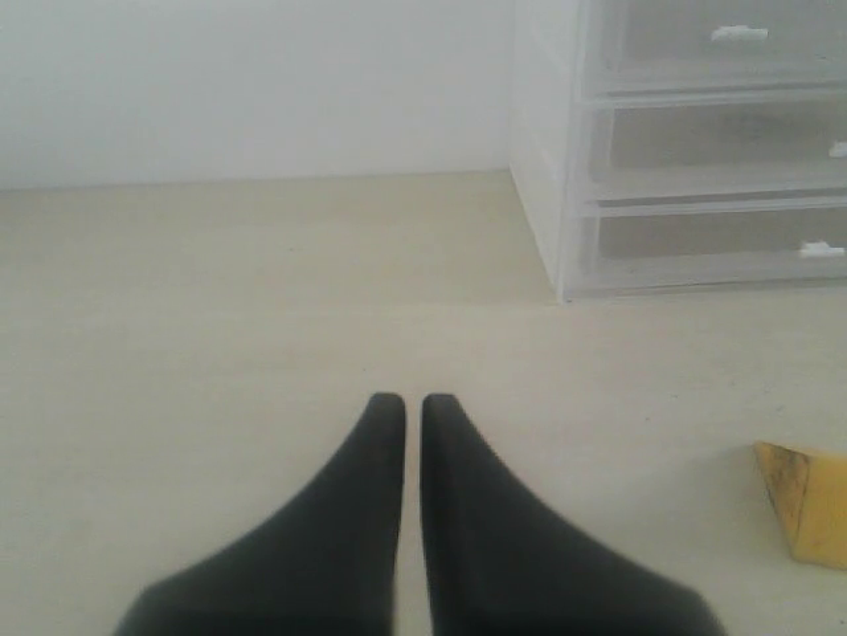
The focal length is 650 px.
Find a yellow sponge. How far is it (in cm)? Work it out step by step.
Pixel: (807, 480)
Opposite edges: (800, 449), (800, 561)
Size in pixels = 561 - 449 = 112 px
Real size ≈ 5.1 cm
Depth = focal length · real size / size in pixels = 650 · 5.1 / 112 = 29.6 cm
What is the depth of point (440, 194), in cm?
65.6
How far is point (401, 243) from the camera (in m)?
0.57
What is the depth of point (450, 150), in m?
0.68
